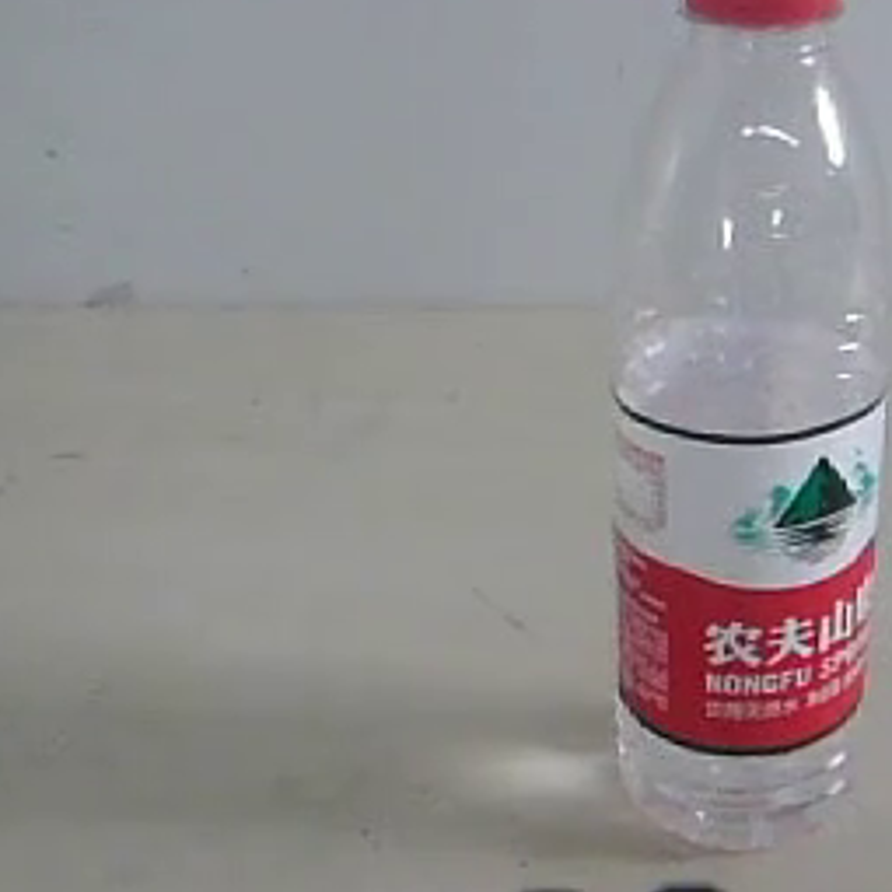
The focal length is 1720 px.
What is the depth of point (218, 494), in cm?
59.0
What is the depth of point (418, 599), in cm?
53.8
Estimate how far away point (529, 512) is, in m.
0.58
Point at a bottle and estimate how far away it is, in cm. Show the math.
Position in the image: (753, 302)
Endpoints: (617, 372), (886, 372)
Size in the image = 886 - 617 = 269 px
True size ≈ 6.0 cm
Distance = focal length · true size / size in the image = 1720 · 6.0 / 269 = 38.4 cm
